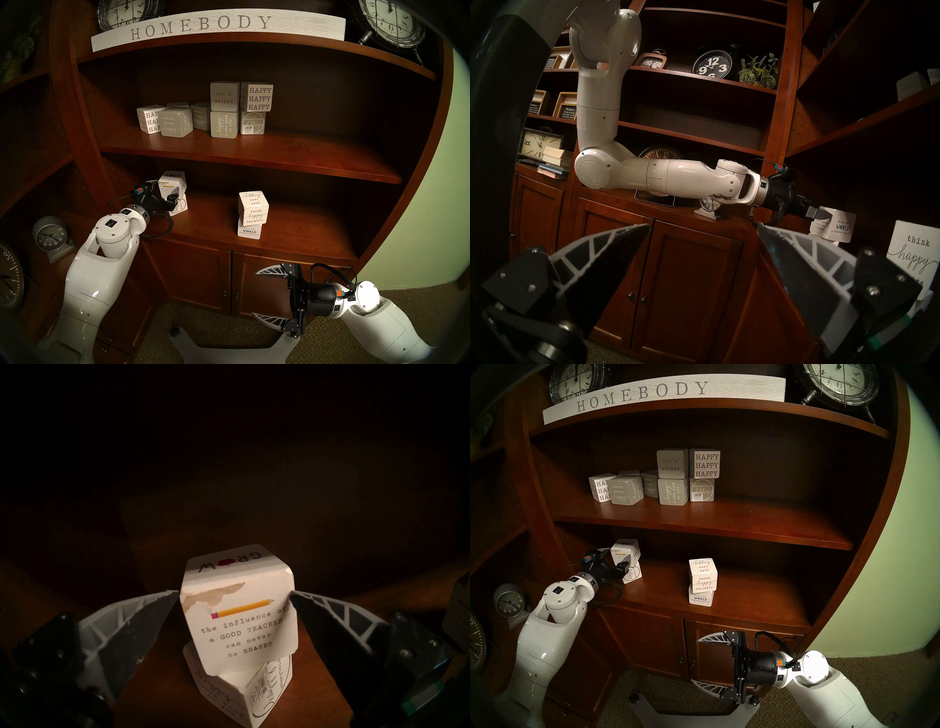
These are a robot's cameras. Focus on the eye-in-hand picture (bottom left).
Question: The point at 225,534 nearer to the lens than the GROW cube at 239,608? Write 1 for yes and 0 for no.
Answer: 0

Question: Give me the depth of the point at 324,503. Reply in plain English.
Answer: 306 mm, roughly.

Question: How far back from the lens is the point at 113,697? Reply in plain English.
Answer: About 56 mm.

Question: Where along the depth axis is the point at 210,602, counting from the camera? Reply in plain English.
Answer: I'd say 111 mm.

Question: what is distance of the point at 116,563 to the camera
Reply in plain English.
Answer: The point at 116,563 sits about 268 mm away.

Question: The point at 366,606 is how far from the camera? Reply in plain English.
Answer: The depth is 267 mm.

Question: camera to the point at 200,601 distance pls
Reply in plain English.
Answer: Somewhere near 111 mm.

